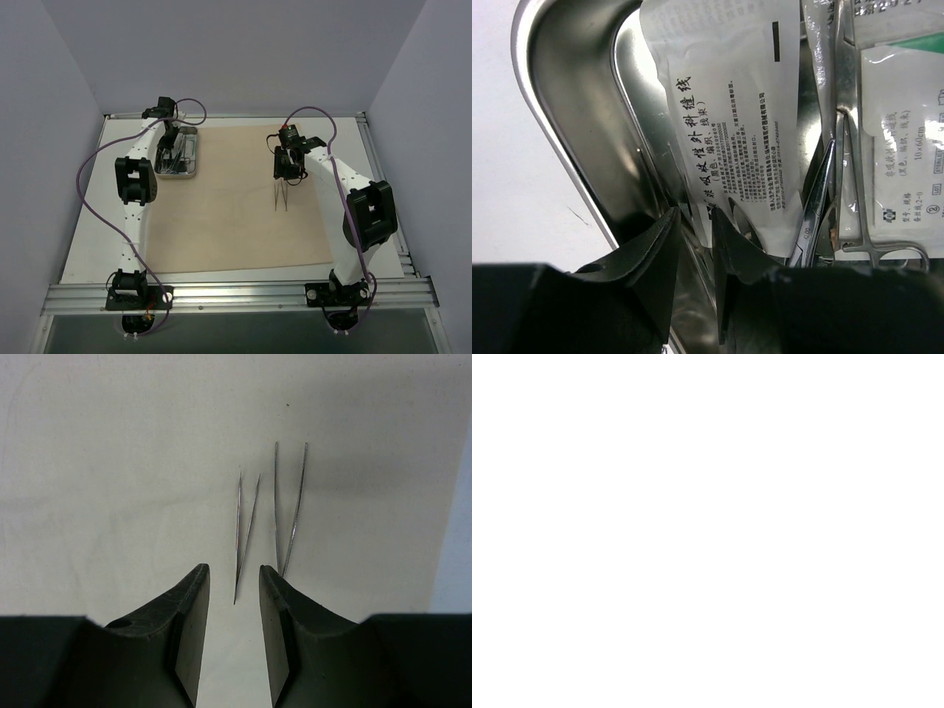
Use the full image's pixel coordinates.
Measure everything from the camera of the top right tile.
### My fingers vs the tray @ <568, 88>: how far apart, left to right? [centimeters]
Estimate: 4.6 centimeters left.

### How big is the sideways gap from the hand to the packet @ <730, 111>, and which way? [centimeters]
1.4 centimeters right, roughly.

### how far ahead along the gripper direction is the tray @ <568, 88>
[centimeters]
1.1 centimeters ahead.

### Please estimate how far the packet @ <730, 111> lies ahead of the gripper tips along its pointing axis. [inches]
0.5 inches along the approach axis.

